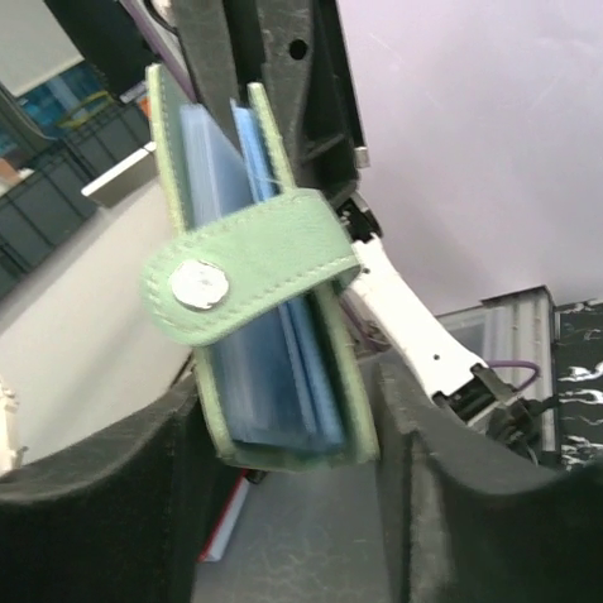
- How far off is the card holder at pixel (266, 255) from the hand's fingertips, in metres? Just the number.
= 0.047
